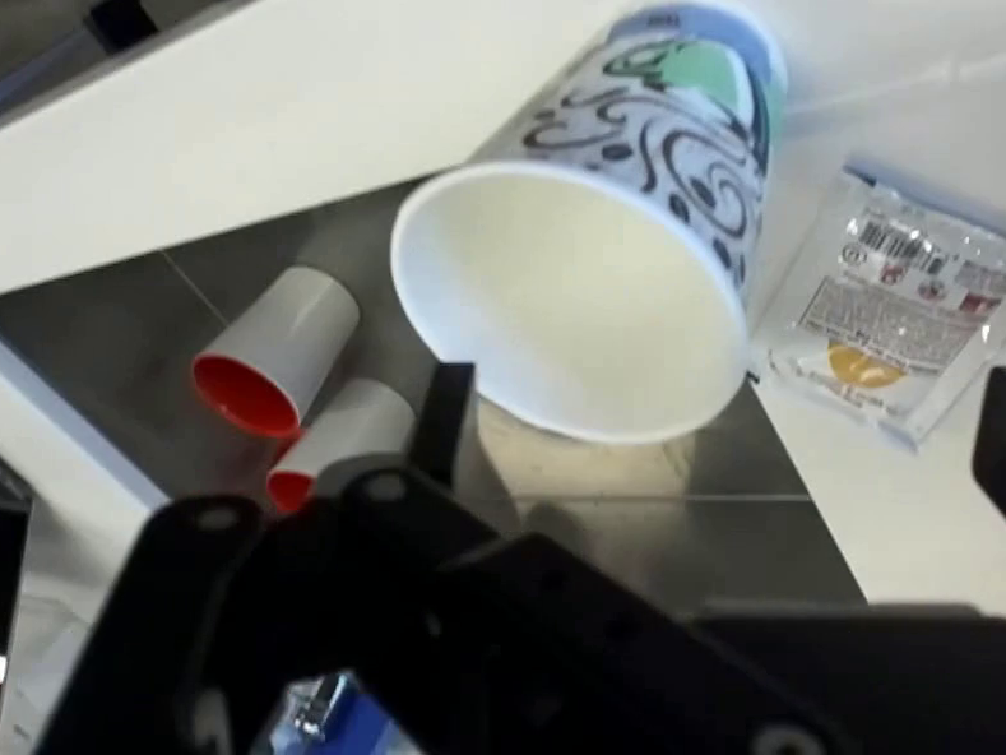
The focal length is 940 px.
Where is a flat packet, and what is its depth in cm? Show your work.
Pixel: (899, 310)
Edge pixels: (795, 264), (994, 355)
Size in pixels = √((994 - 795)² + (355 - 264)²) = 219 px
Actual size ≈ 7.1 cm
Depth = focal length × actual size / size in pixels = 940 × 7.1 / 219 = 30.5 cm
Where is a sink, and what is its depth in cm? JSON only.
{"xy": [747, 533], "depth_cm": 71.1}
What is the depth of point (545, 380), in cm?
23.3
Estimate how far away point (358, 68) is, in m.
0.338
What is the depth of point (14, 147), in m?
0.457
